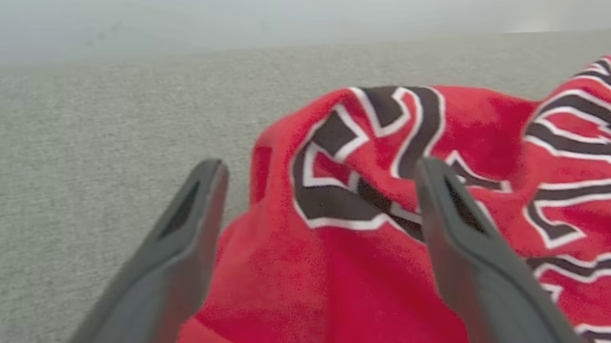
1. Which is nearest the camera out of the spot at pixel column 512, row 64 and the spot at pixel column 53, row 318? Tell me briefly.
Should be the spot at pixel column 53, row 318.
2. Where in the image do you see a red cloth, and how far from the camera (in inches)?
column 561, row 221, 6.2 inches
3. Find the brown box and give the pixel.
I can't spot any brown box.
4. From the camera's point of view, is the spot at pixel column 592, row 300 or the spot at pixel column 35, row 184 farther away? Answer in a sentence.
The spot at pixel column 35, row 184 is deeper.
